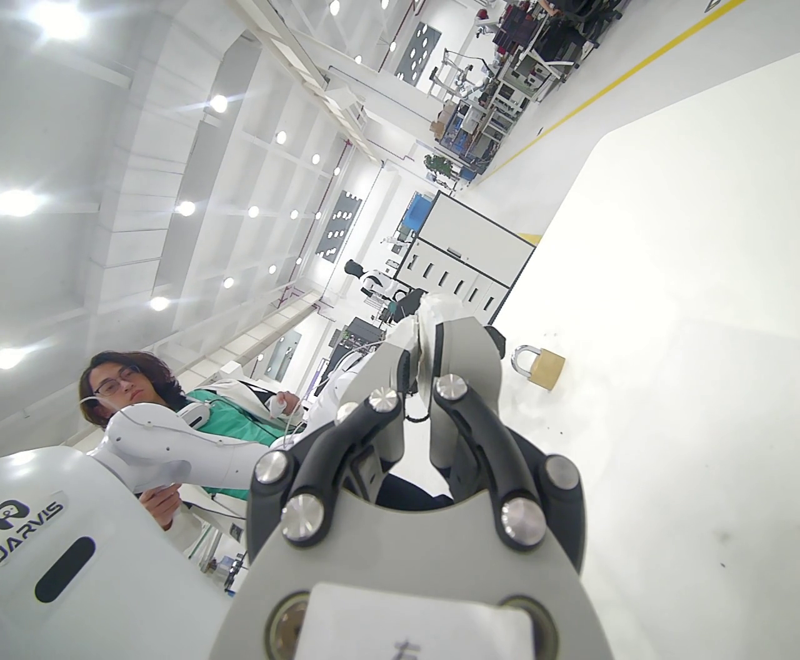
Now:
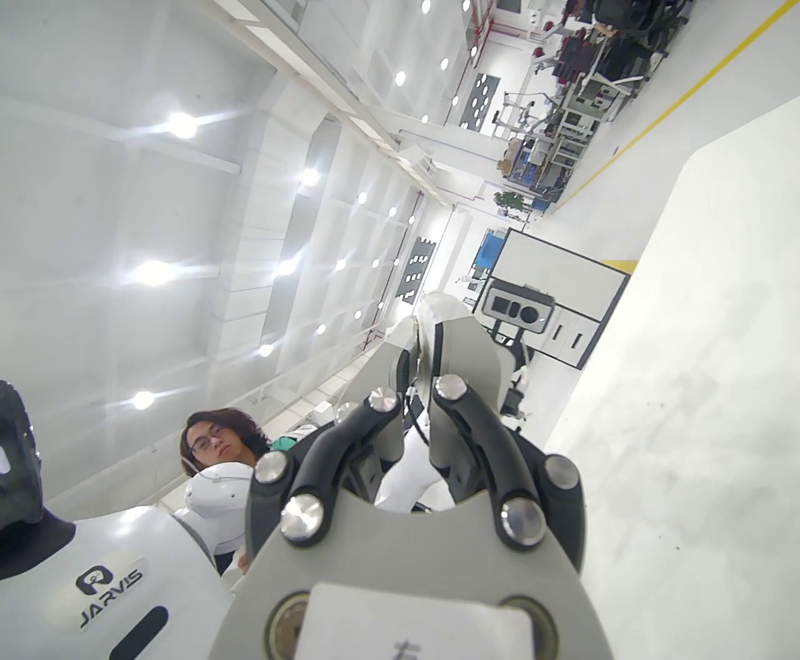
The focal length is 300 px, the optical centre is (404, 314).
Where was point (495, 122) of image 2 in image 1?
[432, 79]
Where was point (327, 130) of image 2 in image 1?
[243, 51]
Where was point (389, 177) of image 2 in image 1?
[314, 118]
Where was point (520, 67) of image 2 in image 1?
[463, 25]
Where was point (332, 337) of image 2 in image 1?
[241, 292]
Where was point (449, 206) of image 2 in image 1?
[378, 162]
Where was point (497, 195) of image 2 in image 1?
[428, 158]
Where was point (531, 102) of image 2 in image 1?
[469, 66]
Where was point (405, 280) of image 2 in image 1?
[326, 236]
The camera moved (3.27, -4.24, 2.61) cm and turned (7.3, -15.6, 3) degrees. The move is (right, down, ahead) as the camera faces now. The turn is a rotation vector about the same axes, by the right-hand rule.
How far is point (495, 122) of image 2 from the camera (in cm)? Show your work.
In image 1: (432, 79)
Lens distortion: small
Without the rotation = (432, 79) rotated by (-7.3, 15.6, -3) degrees = (501, 121)
Parallax in x = 501 - 495 = 6 px, too small to triangulate
Estimated depth: about 580.6 cm
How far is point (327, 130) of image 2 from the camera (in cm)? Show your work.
In image 1: (243, 51)
Lens distortion: too large to triangulate
Estimated depth: about 413.4 cm
